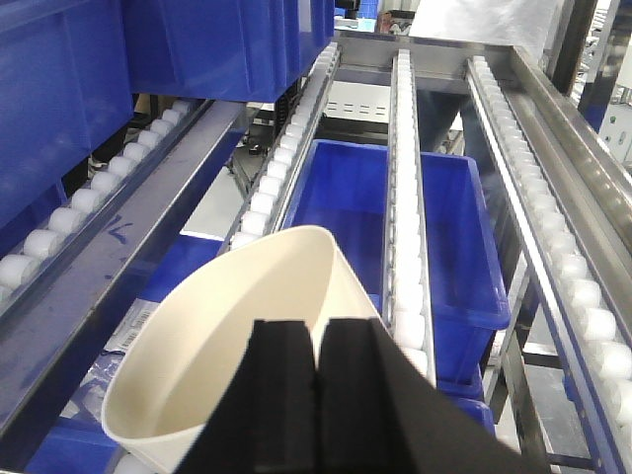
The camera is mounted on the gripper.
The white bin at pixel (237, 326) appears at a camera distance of 32 centimetres.
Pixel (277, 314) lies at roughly 33 centimetres from the camera.
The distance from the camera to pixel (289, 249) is 32 centimetres.
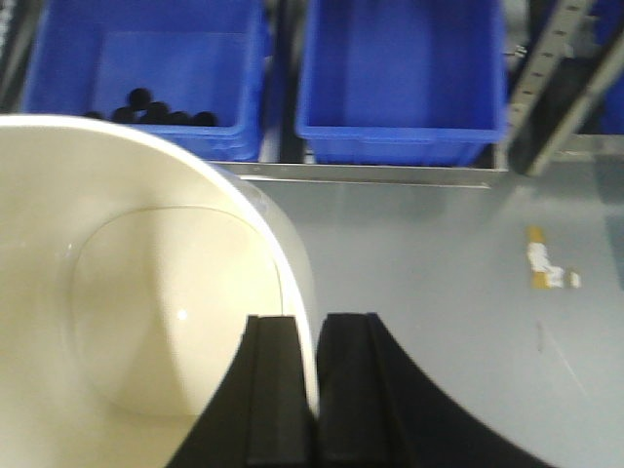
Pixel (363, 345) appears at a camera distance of 10 centimetres.
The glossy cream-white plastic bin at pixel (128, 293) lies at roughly 17 centimetres from the camera.
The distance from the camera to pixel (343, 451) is 7 centimetres.
